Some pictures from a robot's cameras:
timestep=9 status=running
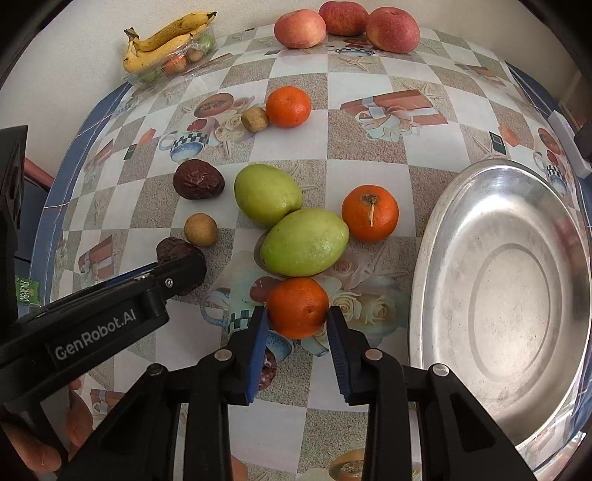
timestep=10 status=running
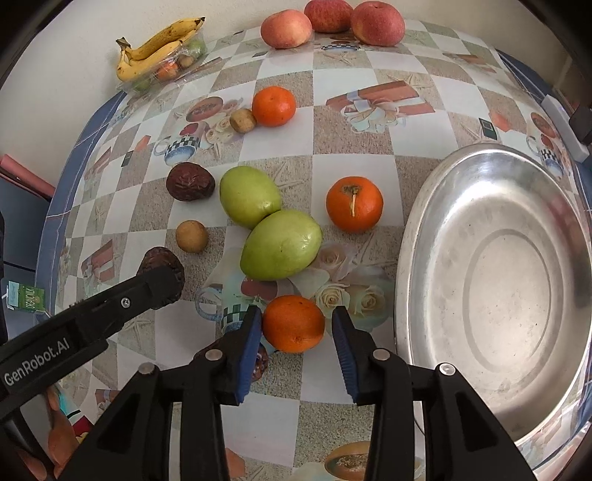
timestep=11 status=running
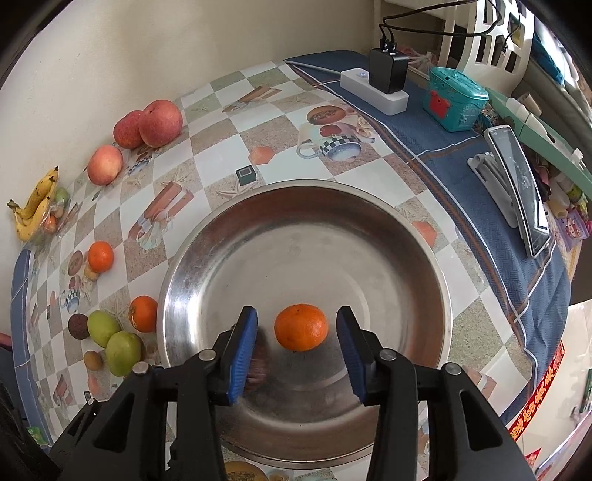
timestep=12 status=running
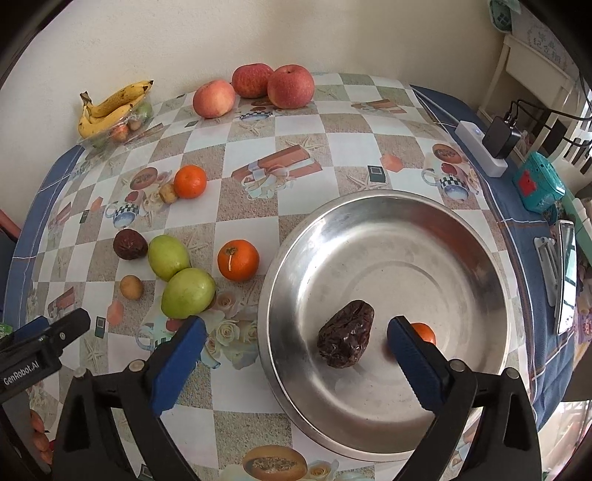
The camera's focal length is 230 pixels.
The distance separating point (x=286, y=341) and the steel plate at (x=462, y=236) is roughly 191 mm.
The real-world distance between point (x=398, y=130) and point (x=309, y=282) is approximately 254 mm.
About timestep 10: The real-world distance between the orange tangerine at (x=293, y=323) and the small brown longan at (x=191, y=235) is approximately 98 mm.
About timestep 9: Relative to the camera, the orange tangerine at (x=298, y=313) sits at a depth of 115 mm.
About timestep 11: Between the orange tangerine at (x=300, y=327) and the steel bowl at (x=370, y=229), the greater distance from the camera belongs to the steel bowl.
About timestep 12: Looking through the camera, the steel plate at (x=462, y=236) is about 180 mm away.
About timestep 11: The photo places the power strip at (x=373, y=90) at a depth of 248 mm.
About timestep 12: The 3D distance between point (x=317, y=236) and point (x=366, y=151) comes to 145 mm.
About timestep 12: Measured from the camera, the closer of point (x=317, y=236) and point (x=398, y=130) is point (x=317, y=236).
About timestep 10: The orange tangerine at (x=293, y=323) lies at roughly 108 mm from the camera.
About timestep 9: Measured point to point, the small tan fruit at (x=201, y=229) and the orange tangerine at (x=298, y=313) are 88 mm apart.
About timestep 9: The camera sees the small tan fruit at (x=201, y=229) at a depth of 148 mm.
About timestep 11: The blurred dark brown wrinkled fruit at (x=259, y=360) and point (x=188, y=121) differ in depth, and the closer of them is the blurred dark brown wrinkled fruit at (x=259, y=360).
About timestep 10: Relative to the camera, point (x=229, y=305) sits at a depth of 154 mm.
